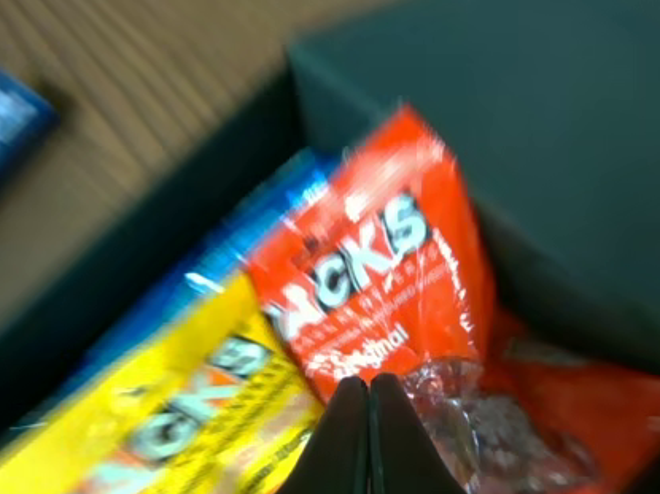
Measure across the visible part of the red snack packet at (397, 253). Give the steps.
Real size ≈ 8.4 cm
Endpoints: (261, 302), (475, 226)
Apparent size = √((475 − 261)² + (302 − 226)²) = 227 px
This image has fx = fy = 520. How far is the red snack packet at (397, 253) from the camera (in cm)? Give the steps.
Depth = focal length × real size ÷ apparent size = 520 × 8.4 ÷ 227 = 19.2 cm
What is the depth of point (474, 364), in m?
0.170
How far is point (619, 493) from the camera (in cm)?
15.8
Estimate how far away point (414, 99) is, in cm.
19.1
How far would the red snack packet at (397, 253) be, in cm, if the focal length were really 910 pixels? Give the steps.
Depth = focal length × real size ÷ apparent size = 910 × 8.4 ÷ 227 = 33.7 cm
